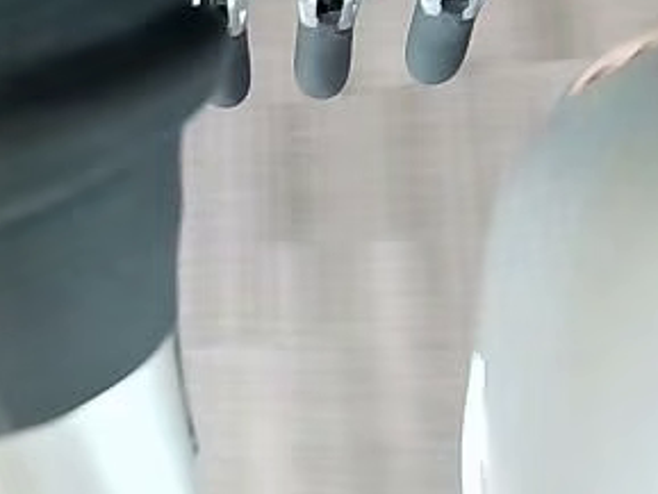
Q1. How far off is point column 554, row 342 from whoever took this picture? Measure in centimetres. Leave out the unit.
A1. 19.5

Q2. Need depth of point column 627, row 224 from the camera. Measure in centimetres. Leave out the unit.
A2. 18.0

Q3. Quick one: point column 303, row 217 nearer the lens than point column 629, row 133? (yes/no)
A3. No

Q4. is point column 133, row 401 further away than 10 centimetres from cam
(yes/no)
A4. No

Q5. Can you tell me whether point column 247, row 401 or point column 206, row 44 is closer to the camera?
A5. point column 206, row 44

